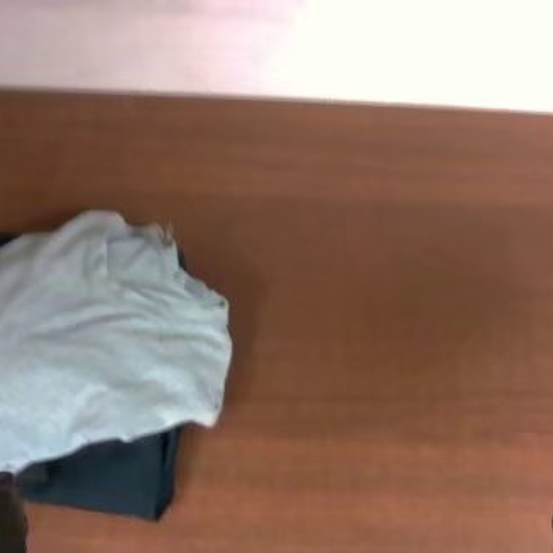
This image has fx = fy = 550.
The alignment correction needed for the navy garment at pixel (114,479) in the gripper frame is 15.1 cm left and 25.9 cm down.
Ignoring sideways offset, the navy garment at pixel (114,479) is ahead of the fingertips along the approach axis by 27.4 cm.
